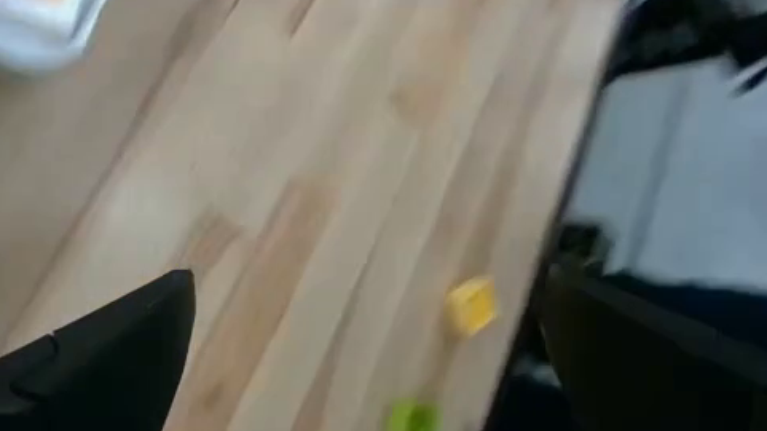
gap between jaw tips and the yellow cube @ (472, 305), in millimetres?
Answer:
332 millimetres
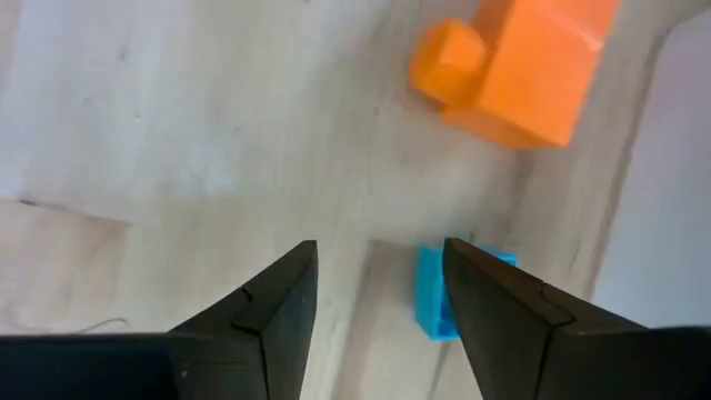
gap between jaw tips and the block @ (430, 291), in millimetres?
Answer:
38 millimetres
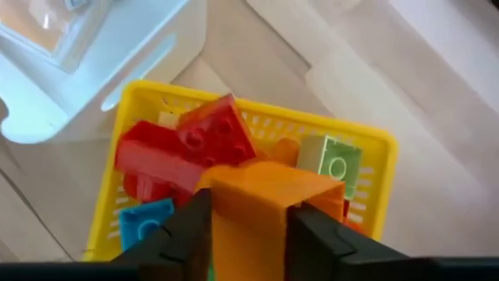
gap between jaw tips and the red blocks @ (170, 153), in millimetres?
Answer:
51 millimetres
